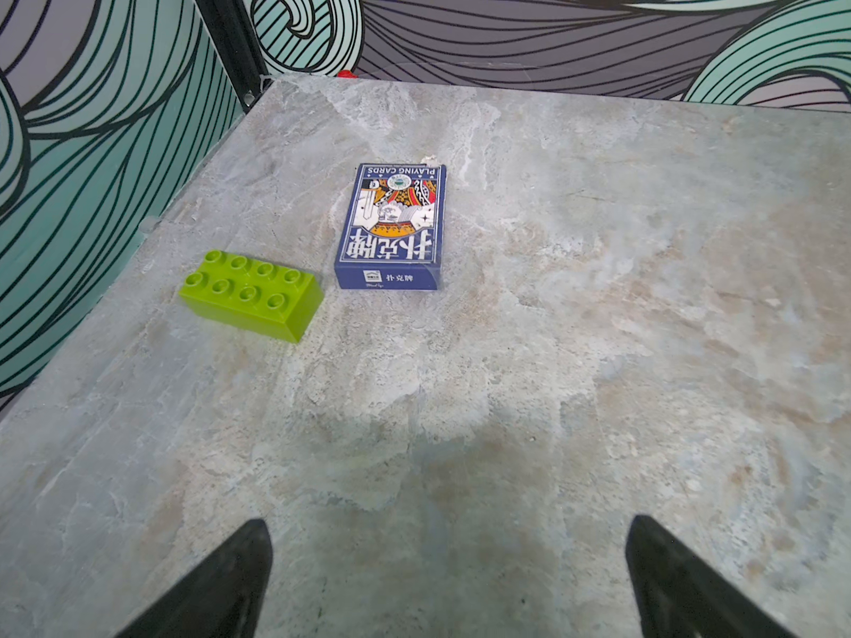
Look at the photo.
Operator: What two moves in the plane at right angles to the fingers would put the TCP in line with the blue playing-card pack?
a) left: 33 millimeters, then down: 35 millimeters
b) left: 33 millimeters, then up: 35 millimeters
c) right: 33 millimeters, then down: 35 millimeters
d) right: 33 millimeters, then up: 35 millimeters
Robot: b) left: 33 millimeters, then up: 35 millimeters
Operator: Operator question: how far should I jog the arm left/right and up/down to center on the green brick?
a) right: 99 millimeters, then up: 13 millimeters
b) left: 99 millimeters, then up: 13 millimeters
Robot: b) left: 99 millimeters, then up: 13 millimeters
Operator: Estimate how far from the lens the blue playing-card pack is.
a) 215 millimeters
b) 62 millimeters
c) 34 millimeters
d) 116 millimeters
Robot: a) 215 millimeters
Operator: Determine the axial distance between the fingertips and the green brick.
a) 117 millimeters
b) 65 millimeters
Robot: a) 117 millimeters
